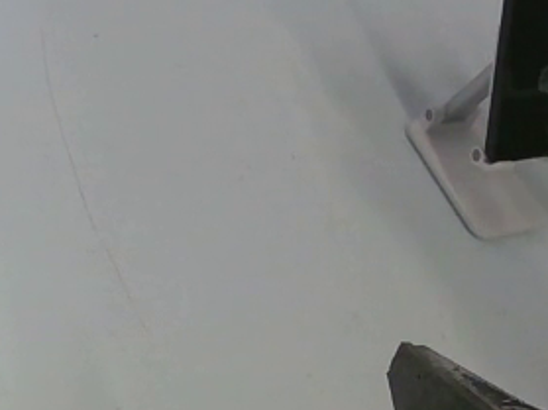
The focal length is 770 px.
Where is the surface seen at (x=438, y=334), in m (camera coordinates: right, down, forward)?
(0.101, 0.081, 0.486)

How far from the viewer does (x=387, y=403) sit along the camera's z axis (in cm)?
44.3

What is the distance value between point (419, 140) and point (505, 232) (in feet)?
0.303

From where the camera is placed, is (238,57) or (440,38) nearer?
(238,57)

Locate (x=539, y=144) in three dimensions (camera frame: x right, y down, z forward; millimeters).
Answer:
(174, -39, 539)

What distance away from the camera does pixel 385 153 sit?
578 mm

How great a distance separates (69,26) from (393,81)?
0.258m

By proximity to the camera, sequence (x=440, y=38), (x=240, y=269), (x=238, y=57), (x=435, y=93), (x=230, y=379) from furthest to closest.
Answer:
(x=440, y=38) → (x=435, y=93) → (x=238, y=57) → (x=240, y=269) → (x=230, y=379)

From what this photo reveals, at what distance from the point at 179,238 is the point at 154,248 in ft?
0.061

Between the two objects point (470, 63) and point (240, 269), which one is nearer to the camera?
point (240, 269)

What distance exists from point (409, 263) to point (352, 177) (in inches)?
3.00

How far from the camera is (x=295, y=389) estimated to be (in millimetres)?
430

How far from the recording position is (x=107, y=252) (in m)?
0.450

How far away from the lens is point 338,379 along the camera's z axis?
17.44 inches

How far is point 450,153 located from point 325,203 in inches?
4.58

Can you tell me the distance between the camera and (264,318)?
45.4cm

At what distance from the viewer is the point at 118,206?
18.68 inches

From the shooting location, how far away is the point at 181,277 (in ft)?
1.492

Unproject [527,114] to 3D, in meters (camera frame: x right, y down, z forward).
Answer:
(0.163, -0.058, 0.527)

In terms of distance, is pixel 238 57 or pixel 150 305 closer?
pixel 150 305

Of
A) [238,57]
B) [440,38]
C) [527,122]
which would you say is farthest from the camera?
[440,38]

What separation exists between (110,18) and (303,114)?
6.49 inches

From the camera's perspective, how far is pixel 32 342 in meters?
0.399
